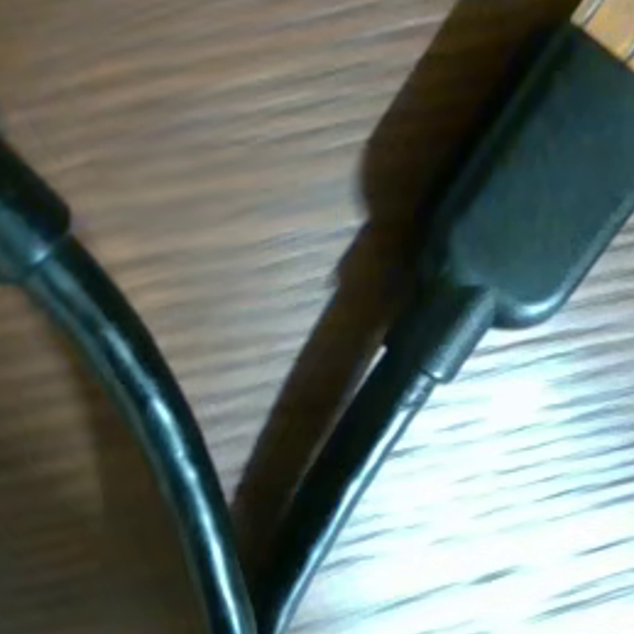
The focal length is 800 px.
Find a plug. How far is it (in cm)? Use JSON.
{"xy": [586, 135], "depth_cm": 6.5}
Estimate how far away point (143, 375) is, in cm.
6.9
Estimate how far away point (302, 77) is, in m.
0.065
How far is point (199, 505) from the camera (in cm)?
7.5
